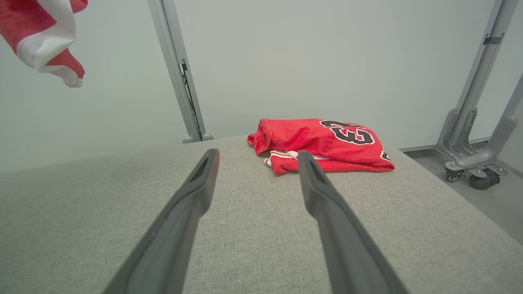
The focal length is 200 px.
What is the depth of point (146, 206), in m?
0.266
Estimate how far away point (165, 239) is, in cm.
5.9
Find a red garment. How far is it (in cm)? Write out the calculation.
Location: (342, 143)
Opposite edges: (254, 146), (382, 146)
Size in pixels = 382 - 254 = 128 px
True size ≈ 21.4 cm
Distance from the camera = focal length * true size / size in pixels = 200 * 21.4 / 128 = 33.4 cm
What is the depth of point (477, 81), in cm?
63.3
